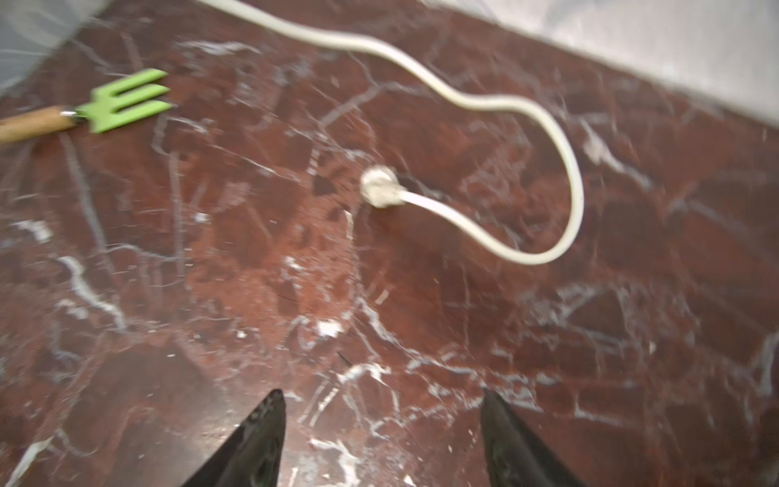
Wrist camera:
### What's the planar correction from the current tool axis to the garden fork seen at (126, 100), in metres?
To center the garden fork seen at (126, 100) on the tool axis, the gripper moves 0.313 m left and 0.087 m up.

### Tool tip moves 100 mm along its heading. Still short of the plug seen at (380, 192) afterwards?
Yes

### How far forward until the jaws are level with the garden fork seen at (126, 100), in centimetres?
Approximately 30.7 cm.

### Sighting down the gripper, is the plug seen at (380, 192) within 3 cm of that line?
Yes

